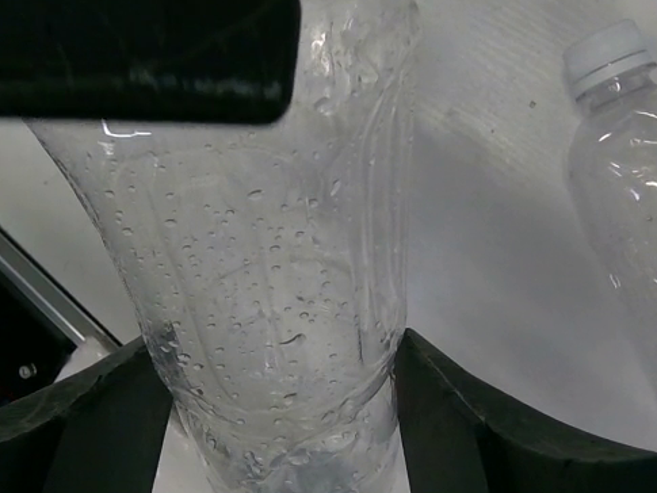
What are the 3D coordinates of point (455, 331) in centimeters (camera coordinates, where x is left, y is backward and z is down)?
(-7.1, -29.8, 4.7)

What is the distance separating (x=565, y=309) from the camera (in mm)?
280

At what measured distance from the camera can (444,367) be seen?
0.358 ft

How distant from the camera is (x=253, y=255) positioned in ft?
0.338

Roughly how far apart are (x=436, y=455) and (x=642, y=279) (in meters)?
0.219

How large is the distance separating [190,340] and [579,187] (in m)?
0.229

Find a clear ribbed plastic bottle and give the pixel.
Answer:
[272,290]

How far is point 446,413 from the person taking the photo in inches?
3.54

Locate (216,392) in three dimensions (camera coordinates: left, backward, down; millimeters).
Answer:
(26, -121, 34)

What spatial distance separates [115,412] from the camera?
101 millimetres

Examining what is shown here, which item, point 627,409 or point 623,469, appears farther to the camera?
point 627,409

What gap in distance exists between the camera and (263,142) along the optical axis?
0.094 metres

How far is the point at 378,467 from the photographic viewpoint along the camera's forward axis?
0.147 m

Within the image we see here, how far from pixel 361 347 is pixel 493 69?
20.9cm

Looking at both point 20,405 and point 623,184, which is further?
point 623,184

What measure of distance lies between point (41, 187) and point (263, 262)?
340 millimetres

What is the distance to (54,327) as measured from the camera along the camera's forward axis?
0.377 m

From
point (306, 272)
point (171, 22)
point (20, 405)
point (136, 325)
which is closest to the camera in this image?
point (171, 22)
